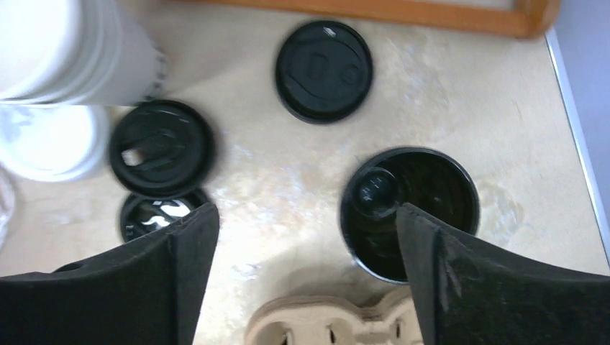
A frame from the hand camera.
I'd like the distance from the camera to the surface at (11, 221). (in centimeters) That's 28.6 cm.
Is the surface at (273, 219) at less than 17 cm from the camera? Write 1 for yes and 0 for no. 0
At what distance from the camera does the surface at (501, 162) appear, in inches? Looks like 12.0 in.
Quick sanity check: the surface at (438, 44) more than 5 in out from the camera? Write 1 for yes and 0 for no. 1
